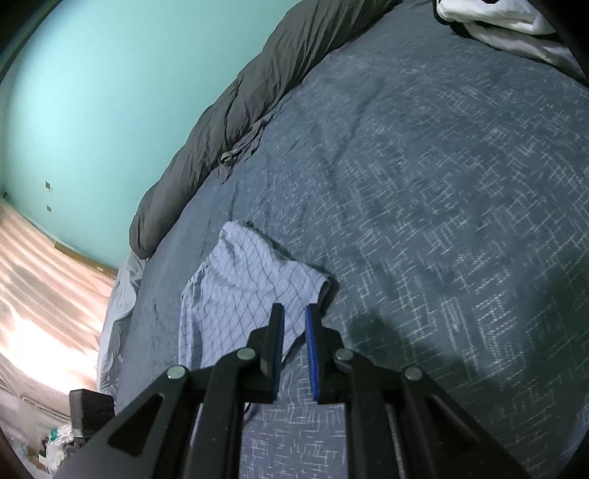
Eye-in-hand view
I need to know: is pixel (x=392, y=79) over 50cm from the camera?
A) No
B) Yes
A
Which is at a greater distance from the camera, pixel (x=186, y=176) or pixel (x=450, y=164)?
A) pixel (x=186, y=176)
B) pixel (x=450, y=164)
A
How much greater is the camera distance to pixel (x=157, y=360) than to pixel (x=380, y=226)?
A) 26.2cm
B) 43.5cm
A
